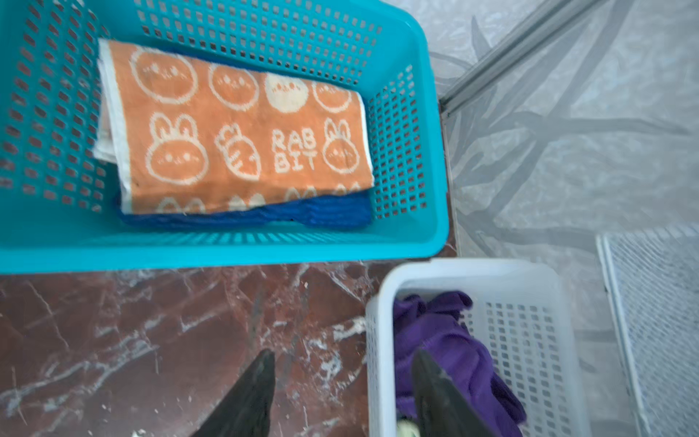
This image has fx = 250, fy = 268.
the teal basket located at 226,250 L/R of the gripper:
Left
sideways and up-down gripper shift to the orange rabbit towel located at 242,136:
Left 4.0 inches; up 1.7 inches
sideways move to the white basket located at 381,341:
Right 1.4 inches
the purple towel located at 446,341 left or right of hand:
Right
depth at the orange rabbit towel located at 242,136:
10.5 inches
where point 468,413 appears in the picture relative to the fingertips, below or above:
Below
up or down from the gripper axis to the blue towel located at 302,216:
Down
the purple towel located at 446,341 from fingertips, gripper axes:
Right 4.3 inches; down 5.1 inches; forward 4.3 inches
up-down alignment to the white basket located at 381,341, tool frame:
Down 3.5 inches
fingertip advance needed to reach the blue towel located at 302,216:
7.9 inches
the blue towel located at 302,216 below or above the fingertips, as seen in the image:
Above
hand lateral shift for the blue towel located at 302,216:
Left 1.6 inches
